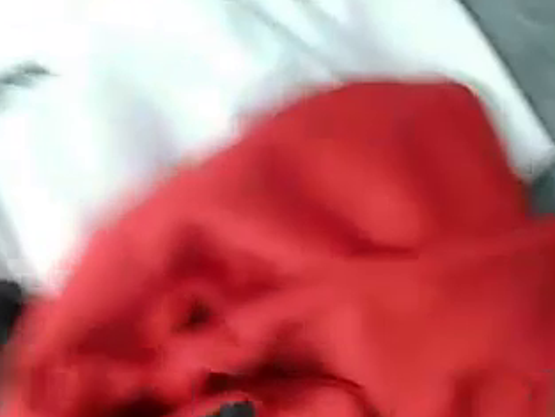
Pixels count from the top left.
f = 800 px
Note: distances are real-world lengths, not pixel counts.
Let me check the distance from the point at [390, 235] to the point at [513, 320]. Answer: 4.3 centimetres
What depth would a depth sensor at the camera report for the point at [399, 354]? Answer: 21.5 centimetres
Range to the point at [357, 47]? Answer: 26.9 centimetres
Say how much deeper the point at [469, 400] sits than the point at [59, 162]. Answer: 3.2 centimetres
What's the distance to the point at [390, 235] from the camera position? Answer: 21.5 centimetres
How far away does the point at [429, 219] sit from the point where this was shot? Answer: 22.0 centimetres
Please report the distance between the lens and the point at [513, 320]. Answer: 22.0 centimetres
